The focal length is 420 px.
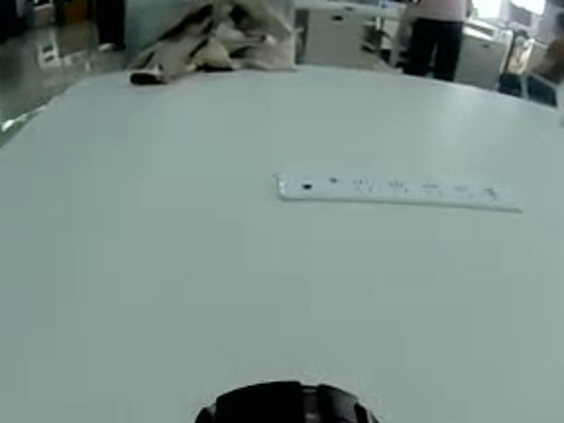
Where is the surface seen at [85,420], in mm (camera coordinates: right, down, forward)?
(-128, 120, 217)

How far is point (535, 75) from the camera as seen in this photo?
2.54 metres

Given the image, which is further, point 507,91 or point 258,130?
point 507,91

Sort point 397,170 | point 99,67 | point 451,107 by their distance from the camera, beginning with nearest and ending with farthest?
point 397,170, point 451,107, point 99,67

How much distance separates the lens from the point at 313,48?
2.98 metres

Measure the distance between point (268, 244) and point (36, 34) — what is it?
6340 millimetres

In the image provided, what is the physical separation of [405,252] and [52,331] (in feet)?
1.01

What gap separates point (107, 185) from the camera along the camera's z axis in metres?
0.45

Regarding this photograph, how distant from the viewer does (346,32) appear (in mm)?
2943

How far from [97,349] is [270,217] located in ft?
0.66

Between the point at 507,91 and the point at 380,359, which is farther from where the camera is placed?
the point at 507,91

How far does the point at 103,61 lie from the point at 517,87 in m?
4.21

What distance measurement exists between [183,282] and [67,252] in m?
0.13

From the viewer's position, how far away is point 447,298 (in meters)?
0.32

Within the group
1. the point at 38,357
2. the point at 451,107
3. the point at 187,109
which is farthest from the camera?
the point at 451,107

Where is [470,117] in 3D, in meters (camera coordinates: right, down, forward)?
(0.360, -0.200, 0.752)

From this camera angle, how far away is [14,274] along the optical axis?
0.33 m

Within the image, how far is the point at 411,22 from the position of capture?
2748 millimetres

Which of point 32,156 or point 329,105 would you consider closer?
point 32,156

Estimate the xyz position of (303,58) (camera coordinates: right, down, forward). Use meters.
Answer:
(0.127, -1.167, 3.015)

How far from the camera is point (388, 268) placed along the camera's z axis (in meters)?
0.34

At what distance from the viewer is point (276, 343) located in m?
0.27

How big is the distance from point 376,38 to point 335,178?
3.08 m
